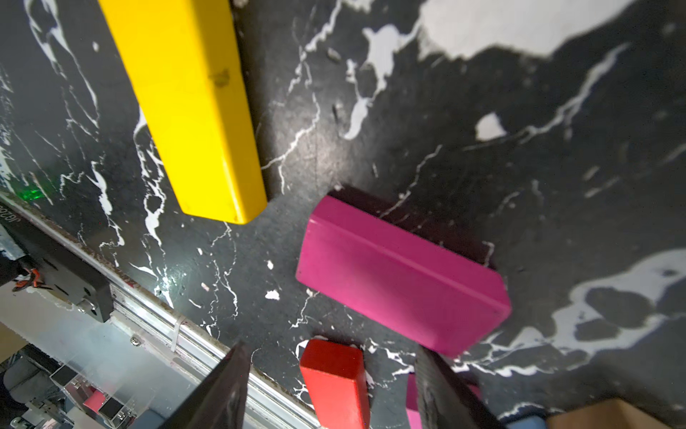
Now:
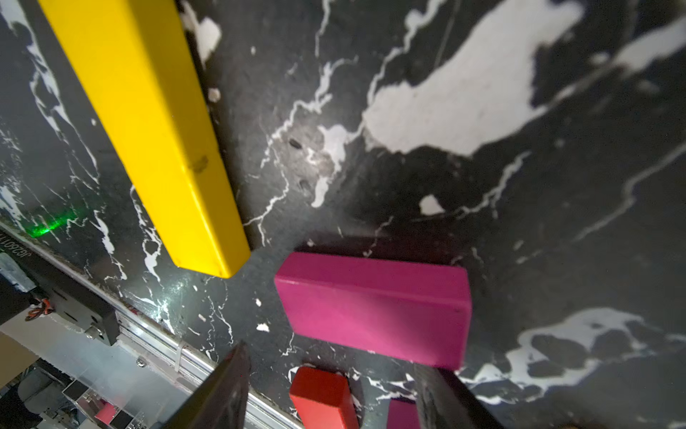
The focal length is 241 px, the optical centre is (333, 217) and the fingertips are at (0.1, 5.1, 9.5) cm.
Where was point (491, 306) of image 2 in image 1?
[544, 255]
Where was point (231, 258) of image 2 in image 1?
[248, 202]
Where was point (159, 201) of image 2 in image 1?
[172, 129]
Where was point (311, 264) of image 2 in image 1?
[338, 211]
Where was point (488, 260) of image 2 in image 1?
[549, 195]
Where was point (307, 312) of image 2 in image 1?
[329, 270]
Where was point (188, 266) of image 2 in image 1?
[197, 212]
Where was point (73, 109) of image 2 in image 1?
[72, 32]
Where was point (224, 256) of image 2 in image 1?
[241, 198]
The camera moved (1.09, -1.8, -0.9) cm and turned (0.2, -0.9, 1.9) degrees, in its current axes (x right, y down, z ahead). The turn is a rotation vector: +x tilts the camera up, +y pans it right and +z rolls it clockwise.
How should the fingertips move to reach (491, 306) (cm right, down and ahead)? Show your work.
In image 1: (544, 255)
Lens distortion: small
Corrected for the turn = (544, 255) rotated by (-0.2, 0.9, -1.9) degrees = (552, 249)
Parallax in x = 552 - 491 = 61 px
Pixels from centre = 552 - 333 = 219 px
Depth = (focal length * move right - pixels from centre * move ahead) / parallax = (241 * 1.09 - 219 * (-0.9)) / 61 = (262.69 - (-197.1)) / 61 = 459.79 / 61 = 7.5 cm
Right of the camera ~ 5.0 cm
Down from the camera ~ 2.6 cm
From the fingertips = (right, down, depth) - fingertips = (5.0, 2.6, 7.5) - (0.1, 5.1, 9.5) = (4.9, -2.5, -2.0) cm
If I closed now, would that point be between the fingertips? no
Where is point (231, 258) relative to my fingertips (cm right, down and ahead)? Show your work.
In image 1: (248, 202)
Lens distortion: small
Corrected for the turn = (248, 202) rotated by (-0.2, 0.9, -1.9) degrees = (252, 206)
Parallax in y = 206 - 258 = -52 px
Pixels from centre = 206 - 217 = -11 px
Depth = (focal length * move down - pixels from centre * move ahead) / parallax = (241 * (-1.8) - (-11) * (-0.9)) / (-52) = (-433.8 - 9.9) / (-52) = -443.7 / (-52) = 8.5 cm
Right of the camera = (x - centre x) * depth / focal length = (231 - 333) * 8.5 / 241 = -3.6 cm
Down from the camera = (y - centre y) * depth / focal length = (258 - 217) * 8.5 / 241 = 1.4 cm
From the fingertips = (right, down, depth) - fingertips = (-3.6, 1.4, 8.5) - (0.1, 5.1, 9.5) = (-3.7, -3.7, -1.0) cm
If I closed now, would that point be between the fingertips? no
